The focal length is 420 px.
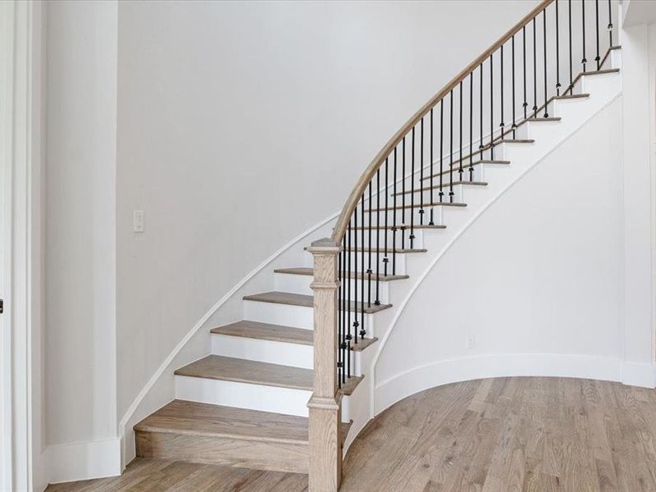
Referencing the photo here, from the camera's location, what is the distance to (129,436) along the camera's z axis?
7.10 ft

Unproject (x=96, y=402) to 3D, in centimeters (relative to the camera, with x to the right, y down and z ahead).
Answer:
(-116, 78, 208)

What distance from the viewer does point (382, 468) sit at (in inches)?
82.7

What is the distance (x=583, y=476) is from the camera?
199cm

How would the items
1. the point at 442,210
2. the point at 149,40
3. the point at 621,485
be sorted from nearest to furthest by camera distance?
the point at 621,485 → the point at 149,40 → the point at 442,210

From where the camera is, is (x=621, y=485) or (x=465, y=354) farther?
(x=465, y=354)

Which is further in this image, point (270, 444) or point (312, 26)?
point (312, 26)

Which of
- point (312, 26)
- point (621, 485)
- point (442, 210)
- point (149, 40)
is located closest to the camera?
point (621, 485)

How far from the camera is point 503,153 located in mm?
3400

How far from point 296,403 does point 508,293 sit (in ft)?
6.67

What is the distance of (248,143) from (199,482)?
2275mm

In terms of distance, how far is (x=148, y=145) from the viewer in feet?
7.63

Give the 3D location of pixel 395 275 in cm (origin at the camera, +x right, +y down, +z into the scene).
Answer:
(48, 21, 292)

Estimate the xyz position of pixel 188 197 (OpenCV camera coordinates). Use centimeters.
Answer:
(-89, -31, 264)

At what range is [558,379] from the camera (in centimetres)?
334

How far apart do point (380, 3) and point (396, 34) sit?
1.13 ft

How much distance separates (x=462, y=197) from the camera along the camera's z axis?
332cm

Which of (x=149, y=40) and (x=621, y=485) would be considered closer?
(x=621, y=485)

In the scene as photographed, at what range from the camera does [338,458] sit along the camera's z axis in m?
1.97

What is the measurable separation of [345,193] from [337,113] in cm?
79

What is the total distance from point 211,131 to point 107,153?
906 mm

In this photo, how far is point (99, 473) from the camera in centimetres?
205

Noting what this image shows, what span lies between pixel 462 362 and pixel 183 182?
8.13ft
